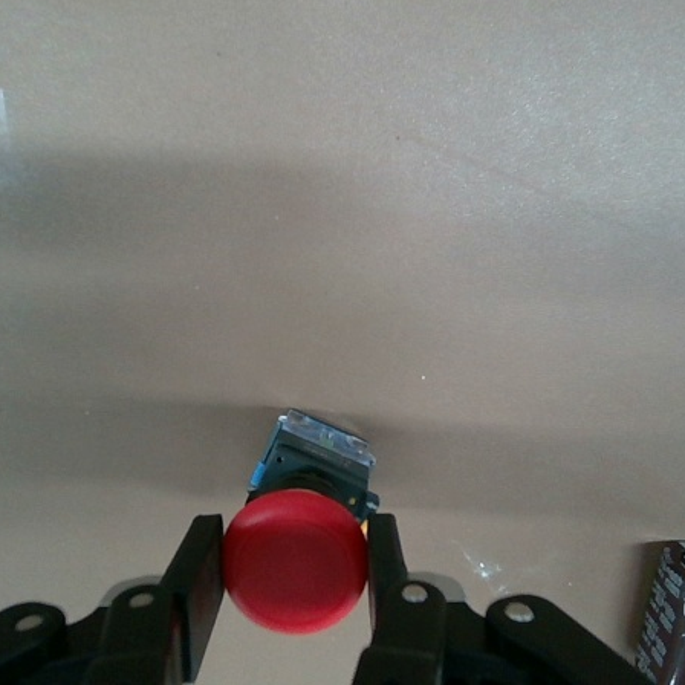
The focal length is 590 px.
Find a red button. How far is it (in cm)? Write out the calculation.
Pixel: (294, 551)
Edges: (295, 490), (295, 633)
Span in the image = 633 - 490 = 143 px
Actual span ≈ 3.7 cm
Depth = focal length · actual span / span in the image = 590 · 3.7 / 143 = 15.3 cm
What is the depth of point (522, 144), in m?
0.195
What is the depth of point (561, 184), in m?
0.198
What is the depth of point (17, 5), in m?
0.183
